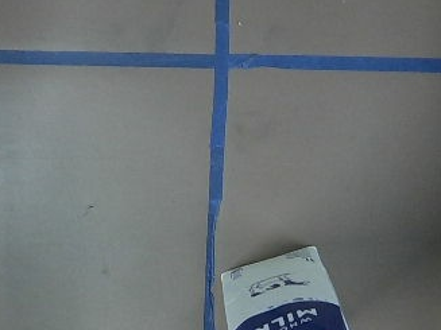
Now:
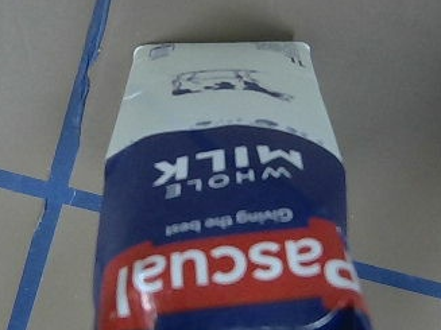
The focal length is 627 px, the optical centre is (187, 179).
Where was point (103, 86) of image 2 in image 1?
[221, 296]
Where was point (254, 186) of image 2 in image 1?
[298, 327]
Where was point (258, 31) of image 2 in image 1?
[298, 243]
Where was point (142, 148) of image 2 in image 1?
[245, 325]
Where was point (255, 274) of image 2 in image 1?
out of view
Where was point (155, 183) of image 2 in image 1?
out of view
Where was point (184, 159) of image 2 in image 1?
[266, 325]
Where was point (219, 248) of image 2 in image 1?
out of view
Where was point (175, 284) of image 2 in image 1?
out of view
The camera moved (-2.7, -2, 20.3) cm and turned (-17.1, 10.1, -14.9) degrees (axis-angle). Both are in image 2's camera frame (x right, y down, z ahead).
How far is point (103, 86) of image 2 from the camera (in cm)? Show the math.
Match in image 1: (221, 296)
Lens distortion: small
With the camera's turn undone = (221, 296) rotated by (17.1, -10.1, 14.9) degrees = (104, 99)
Shift in y = 99 − 86 = 13 px
Pixels from centre = 99 − 179 = -80 px
Depth = (focal length × move down − pixels from centre × move ahead) ÷ shift = (627 × (-2) − (-80) × 20.3) ÷ 13 = (-1254 − (-1624)) ÷ 13 = 370 ÷ 13 = 28.5 cm
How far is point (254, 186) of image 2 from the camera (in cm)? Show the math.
Match in image 1: (298, 327)
Lens distortion: small
With the camera's turn undone = (298, 327) rotated by (17.1, -10.1, 14.9) degrees = (169, 147)
Shift in x = 169 − 254 = -85 px
Pixels from centre = 169 − 187 = -18 px
Depth = (focal length × move right − pixels from centre × move ahead) ÷ shift = (627 × (-2.7) − (-18) × 20.3) ÷ (-85) = (-1692.9 − (-365.4)) ÷ (-85) = -1327.5 ÷ (-85) = 15.6 cm
